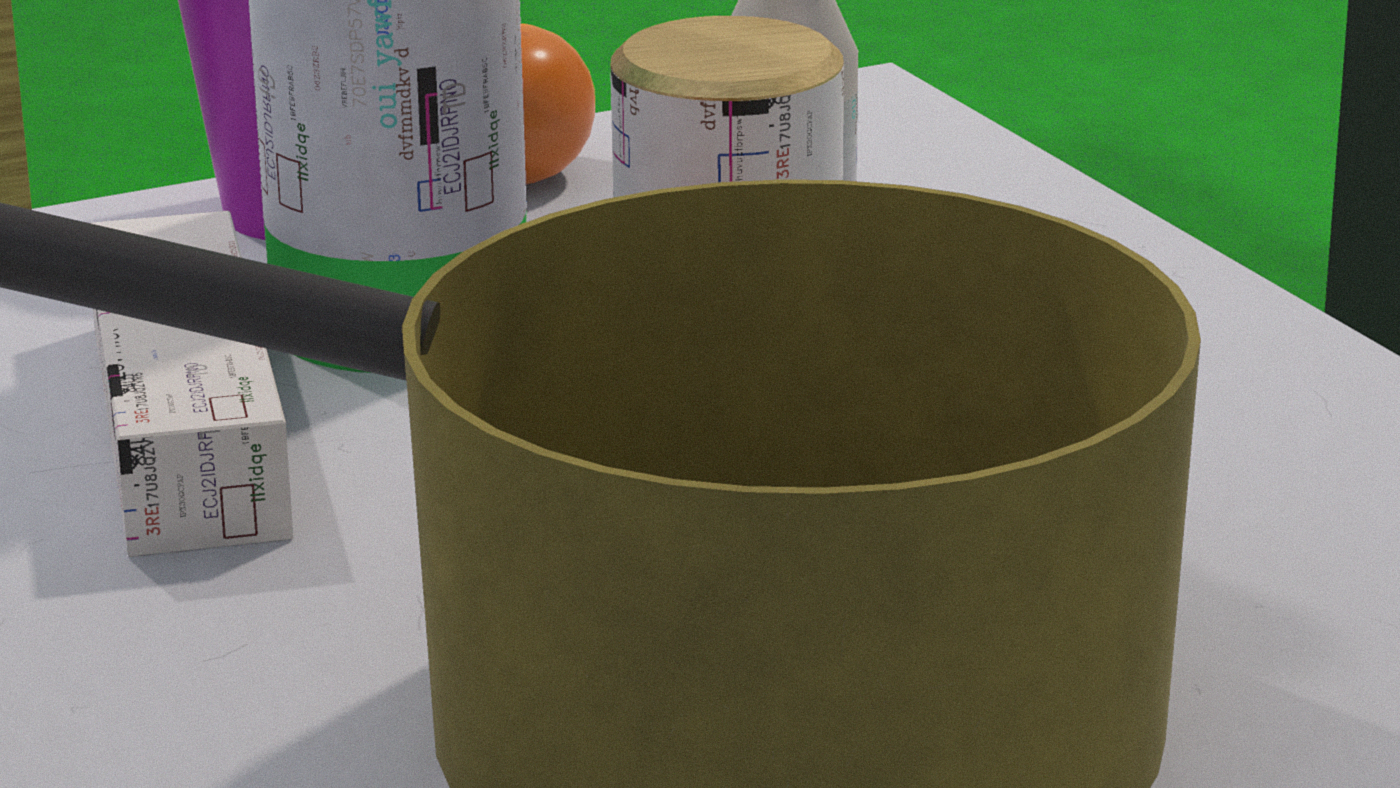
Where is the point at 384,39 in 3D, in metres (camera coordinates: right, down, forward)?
(-0.099, -0.112, 1.033)

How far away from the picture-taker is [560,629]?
772 mm

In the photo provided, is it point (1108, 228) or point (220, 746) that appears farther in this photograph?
point (1108, 228)

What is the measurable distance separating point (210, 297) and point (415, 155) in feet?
0.731

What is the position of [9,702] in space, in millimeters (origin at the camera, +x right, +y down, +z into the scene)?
(-186, 83, 884)

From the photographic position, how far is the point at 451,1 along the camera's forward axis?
1.036 metres

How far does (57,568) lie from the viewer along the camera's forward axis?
3.134 feet

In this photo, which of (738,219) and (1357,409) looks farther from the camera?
(1357,409)

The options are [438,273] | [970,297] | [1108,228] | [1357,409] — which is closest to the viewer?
[438,273]

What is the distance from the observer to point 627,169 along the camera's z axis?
1036 millimetres

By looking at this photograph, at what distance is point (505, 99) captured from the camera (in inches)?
42.03

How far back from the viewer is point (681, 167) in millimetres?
1020

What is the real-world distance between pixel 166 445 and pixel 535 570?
214 millimetres

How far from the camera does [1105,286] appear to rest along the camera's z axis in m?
0.875

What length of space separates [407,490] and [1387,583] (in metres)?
0.294

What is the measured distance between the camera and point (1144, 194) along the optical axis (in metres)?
3.548

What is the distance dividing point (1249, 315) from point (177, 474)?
0.381 meters
